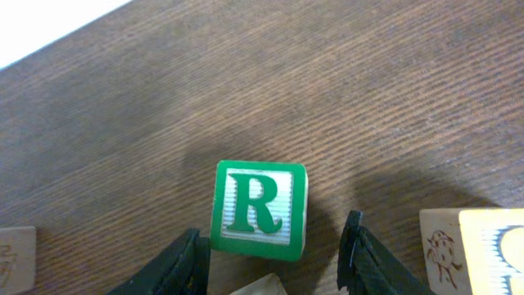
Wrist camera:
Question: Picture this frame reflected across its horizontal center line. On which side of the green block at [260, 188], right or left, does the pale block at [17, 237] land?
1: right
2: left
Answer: 2

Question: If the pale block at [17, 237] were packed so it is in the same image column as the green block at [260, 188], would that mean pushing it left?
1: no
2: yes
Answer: 1

